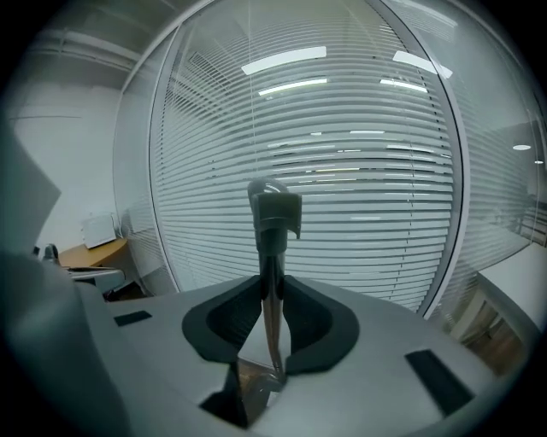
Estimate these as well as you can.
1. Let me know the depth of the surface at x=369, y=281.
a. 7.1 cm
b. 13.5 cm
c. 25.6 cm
c
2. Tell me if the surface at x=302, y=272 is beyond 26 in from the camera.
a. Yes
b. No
b
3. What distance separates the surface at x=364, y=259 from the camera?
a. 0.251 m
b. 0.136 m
a
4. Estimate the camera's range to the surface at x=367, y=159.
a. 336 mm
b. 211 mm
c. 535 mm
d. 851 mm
b
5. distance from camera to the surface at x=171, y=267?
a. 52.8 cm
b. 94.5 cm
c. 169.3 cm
a
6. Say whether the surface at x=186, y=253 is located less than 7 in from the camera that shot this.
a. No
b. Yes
a
